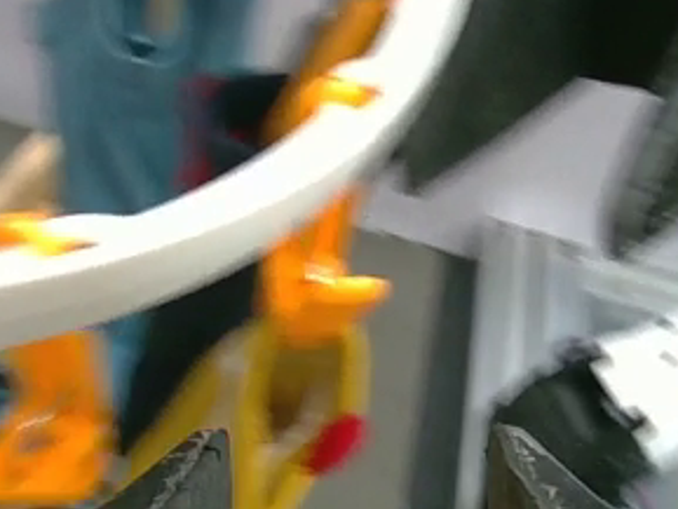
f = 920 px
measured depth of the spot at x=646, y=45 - 24.2 centimeters
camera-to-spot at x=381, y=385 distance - 67.7 centimeters
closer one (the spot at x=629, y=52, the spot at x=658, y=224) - the spot at x=658, y=224
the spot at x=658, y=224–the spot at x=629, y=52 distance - 8.3 centimeters
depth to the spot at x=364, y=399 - 66.4 centimeters
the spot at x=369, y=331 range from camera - 71.5 centimeters
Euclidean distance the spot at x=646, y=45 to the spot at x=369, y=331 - 49.0 centimeters
